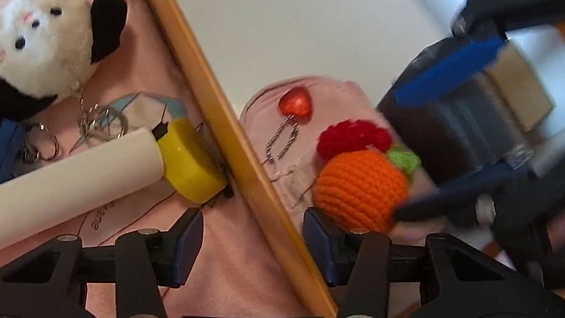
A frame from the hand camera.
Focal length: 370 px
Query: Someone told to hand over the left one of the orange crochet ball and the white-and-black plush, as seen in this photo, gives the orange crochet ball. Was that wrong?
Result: Yes.
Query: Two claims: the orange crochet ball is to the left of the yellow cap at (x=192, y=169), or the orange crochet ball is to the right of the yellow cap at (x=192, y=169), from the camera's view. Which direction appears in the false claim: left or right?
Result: Left.
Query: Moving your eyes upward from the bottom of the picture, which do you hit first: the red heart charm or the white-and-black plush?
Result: The red heart charm.
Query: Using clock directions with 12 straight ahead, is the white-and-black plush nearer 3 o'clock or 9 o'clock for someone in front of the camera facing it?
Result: 3 o'clock.
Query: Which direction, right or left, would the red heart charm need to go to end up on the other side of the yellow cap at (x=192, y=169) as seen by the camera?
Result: Left.
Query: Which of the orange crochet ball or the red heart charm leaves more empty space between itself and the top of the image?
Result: The orange crochet ball.
